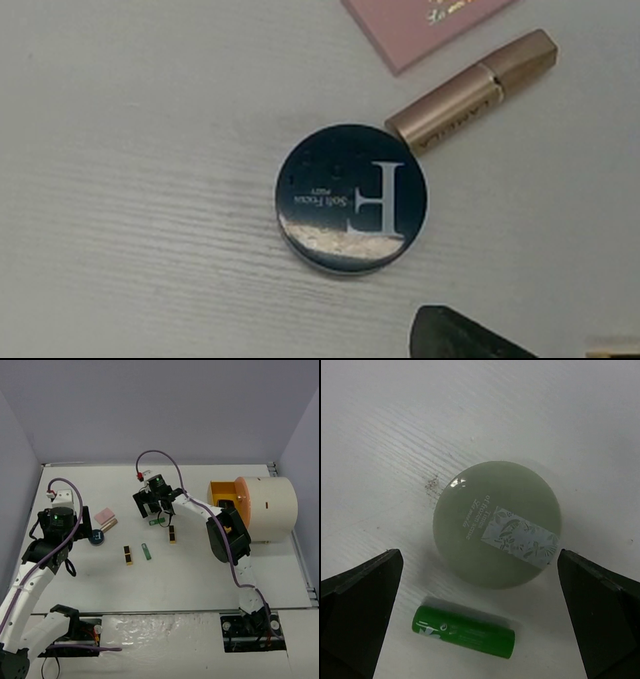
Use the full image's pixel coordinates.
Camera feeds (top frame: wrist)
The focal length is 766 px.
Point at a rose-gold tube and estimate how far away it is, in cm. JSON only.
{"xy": [471, 88], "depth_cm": 32.8}
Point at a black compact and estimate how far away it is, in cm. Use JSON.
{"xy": [352, 199], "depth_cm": 31.7}
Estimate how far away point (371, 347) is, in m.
0.33
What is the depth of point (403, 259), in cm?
33.7
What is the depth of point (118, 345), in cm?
34.2
